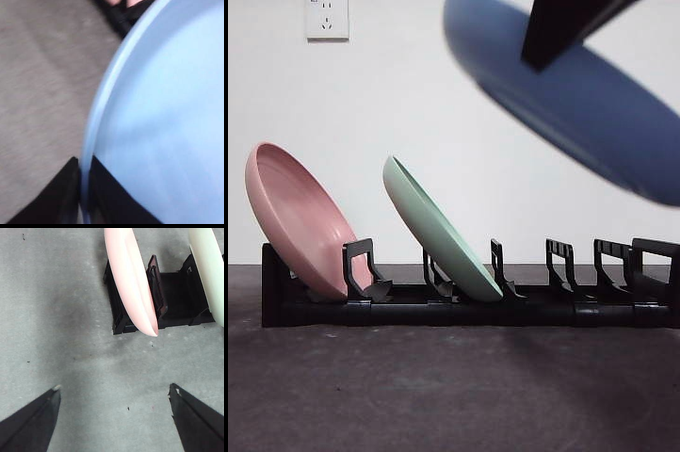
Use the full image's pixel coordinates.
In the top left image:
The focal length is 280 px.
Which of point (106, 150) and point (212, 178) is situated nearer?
point (106, 150)

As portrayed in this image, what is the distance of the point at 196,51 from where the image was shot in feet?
0.451

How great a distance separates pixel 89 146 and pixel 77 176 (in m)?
0.012

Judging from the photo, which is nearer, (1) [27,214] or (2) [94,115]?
(1) [27,214]

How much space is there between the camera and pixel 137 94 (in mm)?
129

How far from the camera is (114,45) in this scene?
383 mm

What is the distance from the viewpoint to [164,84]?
136 millimetres

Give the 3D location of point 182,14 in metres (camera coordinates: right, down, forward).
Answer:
(0.030, -0.042, 0.124)

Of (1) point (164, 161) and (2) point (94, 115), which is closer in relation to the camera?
(2) point (94, 115)

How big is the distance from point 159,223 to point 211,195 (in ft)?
0.327

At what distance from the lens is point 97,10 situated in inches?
15.48

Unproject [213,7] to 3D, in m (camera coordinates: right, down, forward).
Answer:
(0.045, -0.047, 0.131)

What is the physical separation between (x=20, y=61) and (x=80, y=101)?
0.083m

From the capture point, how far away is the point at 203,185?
16.2 centimetres

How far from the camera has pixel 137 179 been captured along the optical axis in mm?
142

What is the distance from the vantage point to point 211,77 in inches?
5.79

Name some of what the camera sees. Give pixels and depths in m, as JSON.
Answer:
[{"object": "blue plate", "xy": [190, 118], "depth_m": 0.149}]

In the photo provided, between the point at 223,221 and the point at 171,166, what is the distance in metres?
0.049
